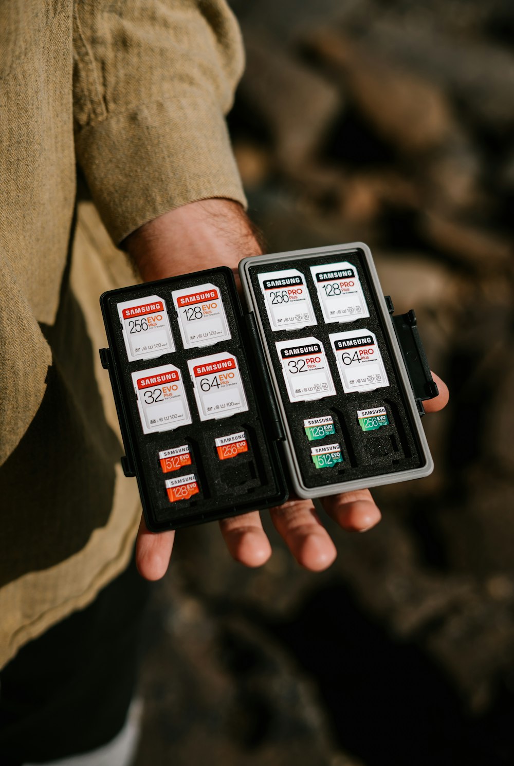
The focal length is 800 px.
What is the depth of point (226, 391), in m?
0.39
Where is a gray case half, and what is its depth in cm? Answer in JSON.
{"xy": [340, 394], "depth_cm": 40.0}
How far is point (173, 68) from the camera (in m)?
0.40
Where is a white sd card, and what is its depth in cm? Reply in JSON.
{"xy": [217, 386], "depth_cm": 39.3}
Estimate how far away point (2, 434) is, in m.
0.37
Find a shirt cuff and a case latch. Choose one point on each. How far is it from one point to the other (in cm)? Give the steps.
Shirt cuff: at (156, 162), depth ≈ 40.6 cm
Case latch: at (414, 358), depth ≈ 40.6 cm
Difference in the image plane ≈ 16.5 cm
Depth difference = 40.6 - 40.6 = 0.0 cm
Total distance = √(difference in the image plane² + depth difference²) = √(16.5² + 0.0²) = 16.5 cm
